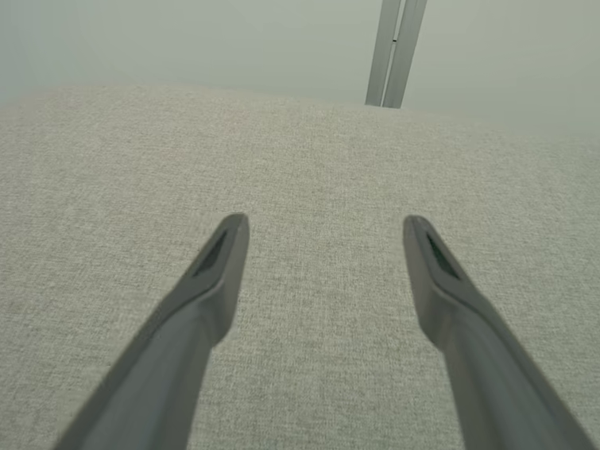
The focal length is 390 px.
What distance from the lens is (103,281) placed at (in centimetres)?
21.5

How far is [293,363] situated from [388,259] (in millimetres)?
89

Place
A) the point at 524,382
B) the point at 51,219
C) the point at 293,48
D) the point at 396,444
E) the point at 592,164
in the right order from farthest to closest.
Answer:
the point at 293,48 → the point at 592,164 → the point at 51,219 → the point at 396,444 → the point at 524,382

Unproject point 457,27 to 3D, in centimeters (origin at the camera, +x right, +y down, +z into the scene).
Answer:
(28.7, -36.1, 67.0)

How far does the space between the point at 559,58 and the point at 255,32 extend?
22.77 inches

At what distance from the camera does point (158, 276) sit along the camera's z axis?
0.220 metres

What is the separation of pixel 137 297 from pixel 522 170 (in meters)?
0.321

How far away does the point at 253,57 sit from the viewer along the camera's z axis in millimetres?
730

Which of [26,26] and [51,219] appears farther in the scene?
[26,26]

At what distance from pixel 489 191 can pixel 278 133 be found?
0.188 meters

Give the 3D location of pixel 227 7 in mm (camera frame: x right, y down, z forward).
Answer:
(-129, -393, 676)

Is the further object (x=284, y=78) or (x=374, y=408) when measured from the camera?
(x=284, y=78)

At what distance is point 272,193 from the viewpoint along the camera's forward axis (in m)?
0.280

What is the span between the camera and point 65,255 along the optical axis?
22.7cm

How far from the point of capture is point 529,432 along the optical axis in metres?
0.056

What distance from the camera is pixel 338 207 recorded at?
27.2cm

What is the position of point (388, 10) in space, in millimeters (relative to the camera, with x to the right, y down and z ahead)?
(158, -384, 661)

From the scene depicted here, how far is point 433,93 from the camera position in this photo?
0.751 m

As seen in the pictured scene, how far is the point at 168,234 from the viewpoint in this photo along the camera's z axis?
0.243 metres

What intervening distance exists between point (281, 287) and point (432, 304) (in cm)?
14.3

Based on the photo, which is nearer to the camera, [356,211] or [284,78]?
[356,211]

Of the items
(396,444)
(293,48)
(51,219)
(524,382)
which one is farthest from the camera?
(293,48)

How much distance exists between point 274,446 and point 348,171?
20.5 cm
